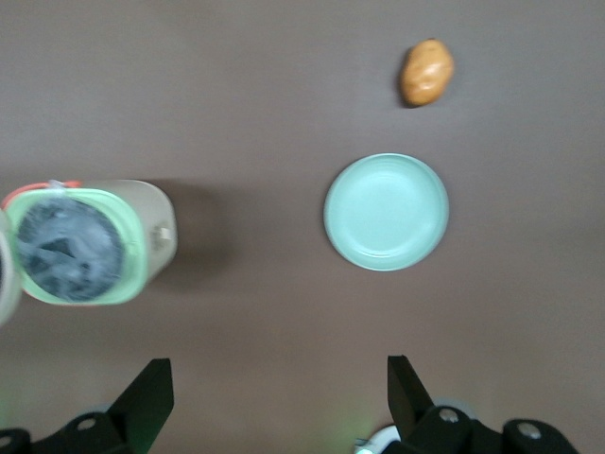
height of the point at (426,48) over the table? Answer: approx. 47 mm
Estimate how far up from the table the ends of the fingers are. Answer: approx. 480 mm
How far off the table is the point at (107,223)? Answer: approx. 181 mm
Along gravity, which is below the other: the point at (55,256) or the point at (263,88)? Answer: the point at (263,88)
